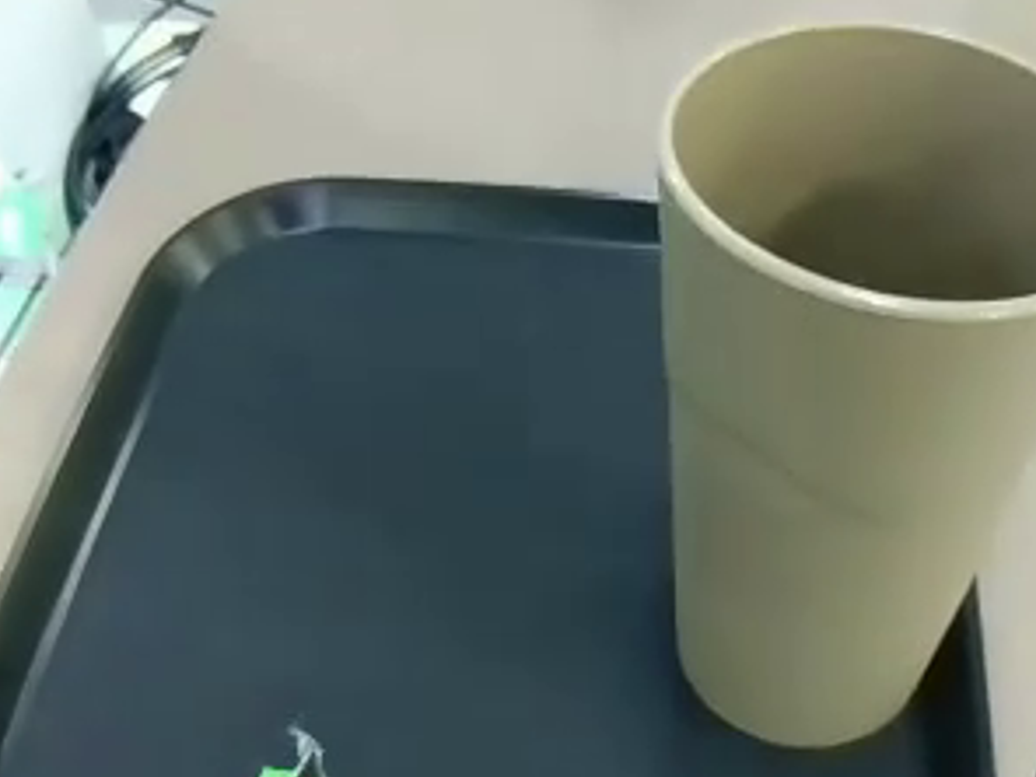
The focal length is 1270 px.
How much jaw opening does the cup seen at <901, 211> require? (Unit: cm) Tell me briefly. 7.1 centimeters, roughly.
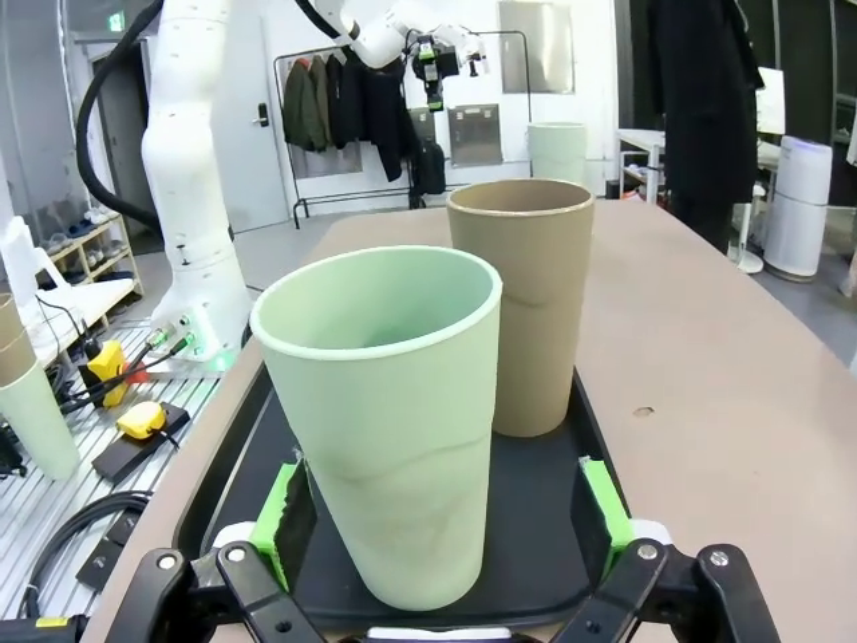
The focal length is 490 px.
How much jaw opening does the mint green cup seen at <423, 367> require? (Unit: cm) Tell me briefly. 7.1 centimeters, roughly.
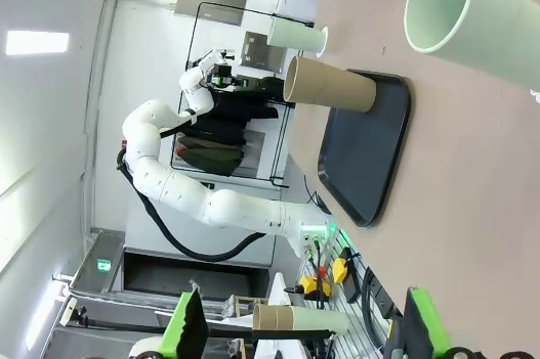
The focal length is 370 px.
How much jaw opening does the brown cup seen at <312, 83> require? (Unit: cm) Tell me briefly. 7.2 centimeters, roughly.
